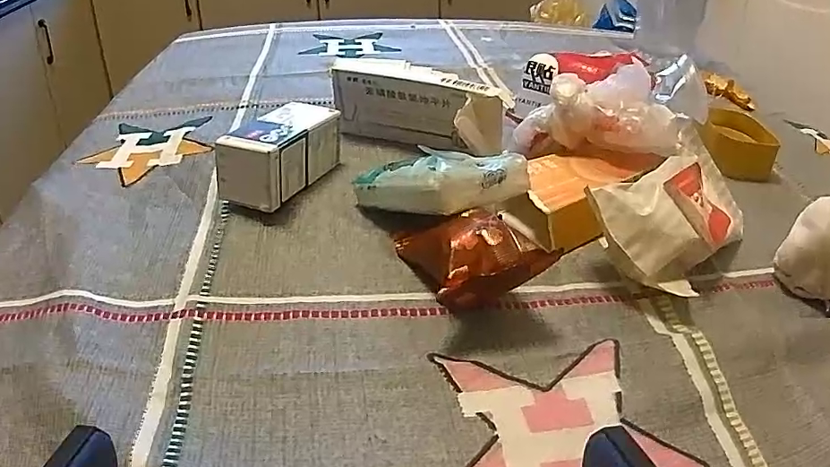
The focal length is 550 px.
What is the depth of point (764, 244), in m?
0.26
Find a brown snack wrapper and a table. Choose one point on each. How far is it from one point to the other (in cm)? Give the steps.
Brown snack wrapper: pixel (467, 253), depth ≈ 20.0 cm
Table: pixel (320, 410), depth ≈ 18.6 cm
Gap in the image plane ≈ 7.7 cm
Depth gap = 20.0 - 18.6 = 1.4 cm
Straight-line distance = √(gap in the image plane² + depth gap²) = √(7.7² + 1.4²) = 7.8 cm
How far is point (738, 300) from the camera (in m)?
0.22
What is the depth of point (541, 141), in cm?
29.7
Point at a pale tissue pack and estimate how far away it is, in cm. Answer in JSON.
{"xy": [440, 181], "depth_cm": 22.7}
